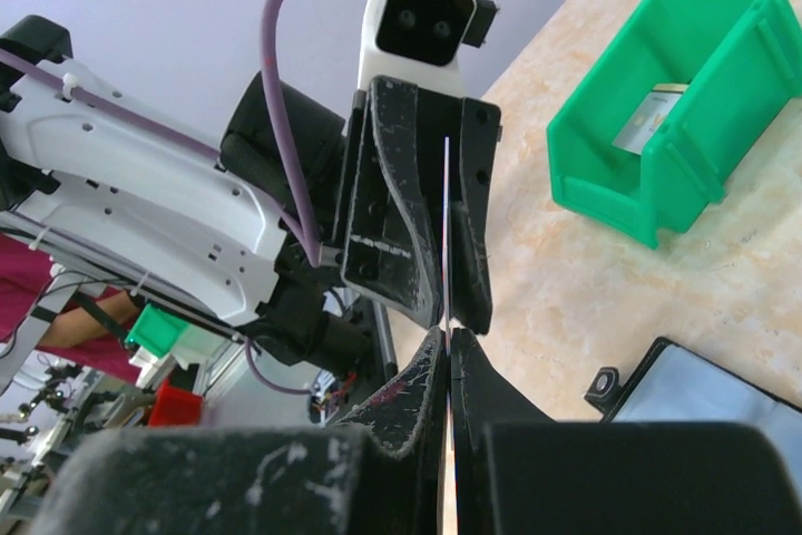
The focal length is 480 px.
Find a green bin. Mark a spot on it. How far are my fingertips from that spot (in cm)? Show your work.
Where the fingertips would meet: pixel (454, 337), depth ≈ 14.9 cm
Green bin: pixel (727, 47), depth ≈ 28.2 cm
Forward = object depth − fingertip depth = 28.2 − 14.9 = 13.3 cm
Right of the fingertips ≈ 15.8 cm
Down from the fingertips ≈ -15.3 cm
Total distance = √(forward² + right² + down²) = √(13.3² + 15.8² + (-15.3)²) = 25.7 cm
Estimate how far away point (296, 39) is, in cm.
64.9
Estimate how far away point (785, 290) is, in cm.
26.8
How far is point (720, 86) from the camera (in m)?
0.290
